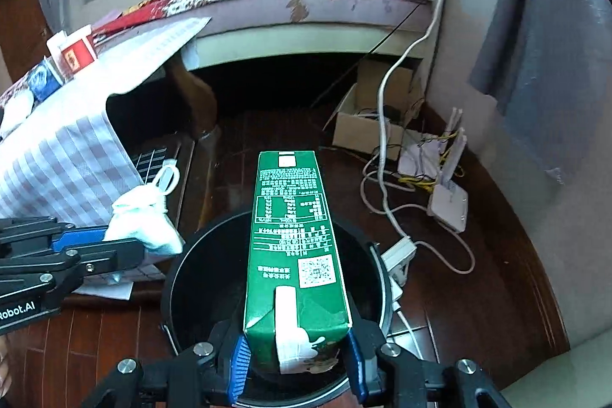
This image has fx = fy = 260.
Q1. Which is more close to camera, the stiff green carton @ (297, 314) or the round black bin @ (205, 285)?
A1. the stiff green carton

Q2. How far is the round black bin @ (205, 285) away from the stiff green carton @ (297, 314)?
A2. 273 millimeters

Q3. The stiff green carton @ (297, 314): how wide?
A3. 37 millimeters

